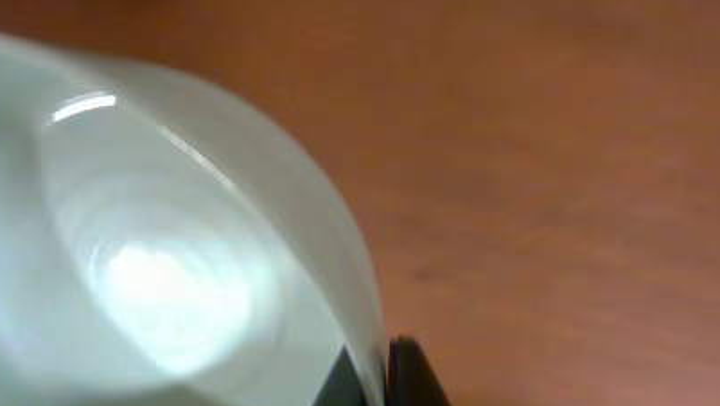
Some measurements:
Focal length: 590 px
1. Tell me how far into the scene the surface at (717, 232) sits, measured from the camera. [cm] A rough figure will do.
roughly 23 centimetres
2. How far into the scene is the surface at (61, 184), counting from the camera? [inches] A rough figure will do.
roughly 5 inches
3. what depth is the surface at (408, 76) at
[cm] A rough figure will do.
roughly 25 centimetres
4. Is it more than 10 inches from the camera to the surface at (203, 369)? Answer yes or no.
no
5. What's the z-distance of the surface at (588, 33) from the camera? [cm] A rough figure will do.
roughly 23 centimetres
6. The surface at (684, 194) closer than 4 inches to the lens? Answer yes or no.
no
